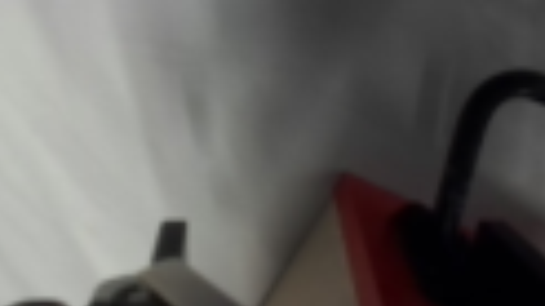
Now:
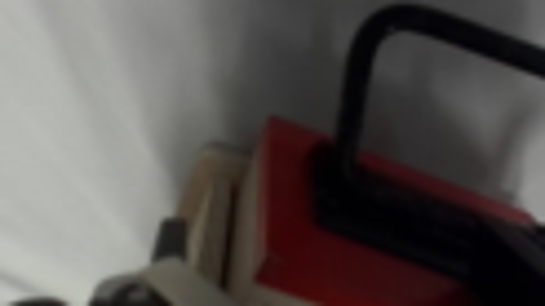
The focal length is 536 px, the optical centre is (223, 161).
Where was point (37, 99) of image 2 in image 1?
[40, 277]
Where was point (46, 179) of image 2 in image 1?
out of view
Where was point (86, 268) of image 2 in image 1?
out of view
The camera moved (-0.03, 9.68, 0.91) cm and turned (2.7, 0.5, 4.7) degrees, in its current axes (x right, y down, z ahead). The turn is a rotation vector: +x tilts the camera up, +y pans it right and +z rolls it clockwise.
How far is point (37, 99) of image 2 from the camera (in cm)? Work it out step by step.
Same point in image 1: (40, 277)
Lens distortion: small
With the camera's turn undone = (40, 277) rotated by (-2.7, -0.5, -4.7) degrees = (44, 319)
Parallax in y = 319 − 99 = 220 px
Pixels from centre = 319 − 161 = 158 px
Depth = (focal length × move down − pixels from centre × move ahead) / parallax = (536 × 9.68 − 158 × 0.91) / 220 = (5188.48 − 143.78) / 220 = 5044.7 / 220 = 22.9 cm
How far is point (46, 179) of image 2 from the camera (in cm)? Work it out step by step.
Same point in image 1: out of view, so can't triangulate
Estimated depth ≈ 24.6 cm
